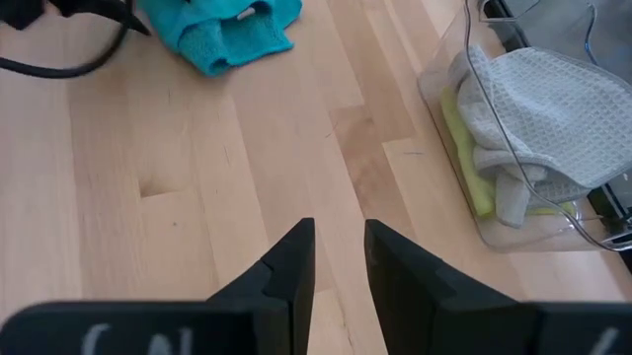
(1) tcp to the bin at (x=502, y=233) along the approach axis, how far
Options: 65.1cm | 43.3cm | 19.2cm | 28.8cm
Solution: 19.2cm
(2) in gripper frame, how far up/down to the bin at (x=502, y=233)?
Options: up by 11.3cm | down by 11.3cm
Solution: down by 11.3cm
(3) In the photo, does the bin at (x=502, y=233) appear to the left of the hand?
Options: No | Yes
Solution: No
